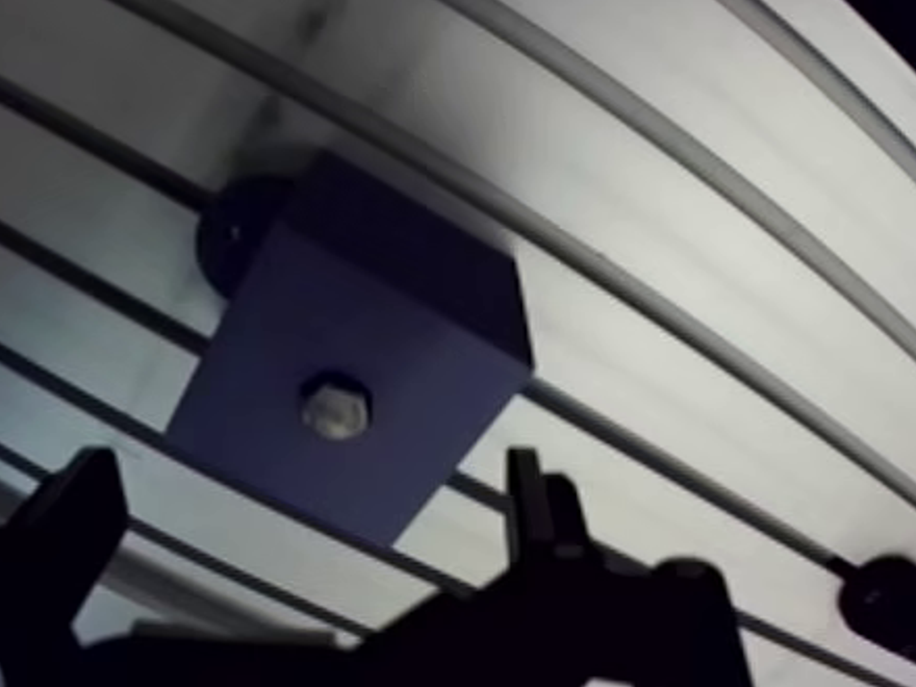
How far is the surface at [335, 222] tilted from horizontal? ~90 degrees
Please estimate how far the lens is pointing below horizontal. ~61 degrees
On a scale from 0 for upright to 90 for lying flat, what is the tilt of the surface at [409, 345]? ~89 degrees
